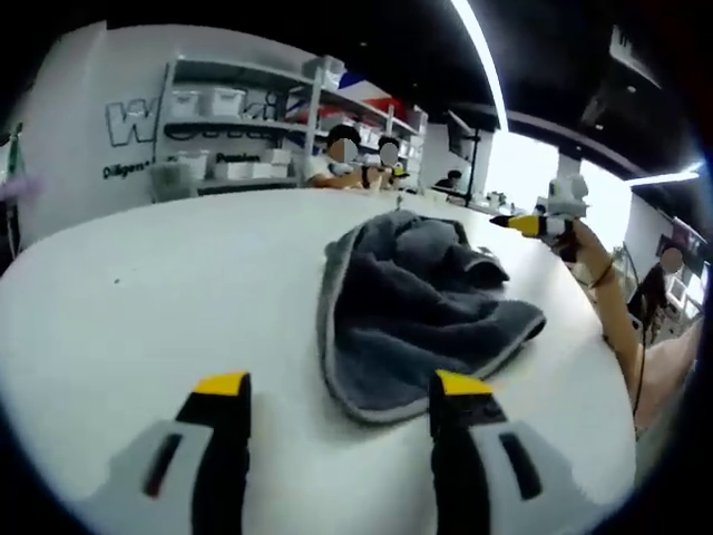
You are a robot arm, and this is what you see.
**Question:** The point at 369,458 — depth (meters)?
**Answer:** 0.094 meters.

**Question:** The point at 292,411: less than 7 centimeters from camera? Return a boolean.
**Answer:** False

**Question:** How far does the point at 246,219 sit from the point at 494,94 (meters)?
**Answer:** 3.961 meters.

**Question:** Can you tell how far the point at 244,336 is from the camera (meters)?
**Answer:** 0.168 meters.

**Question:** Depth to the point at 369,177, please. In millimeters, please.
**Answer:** 1155 millimeters.

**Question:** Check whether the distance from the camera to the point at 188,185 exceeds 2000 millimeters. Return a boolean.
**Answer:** False

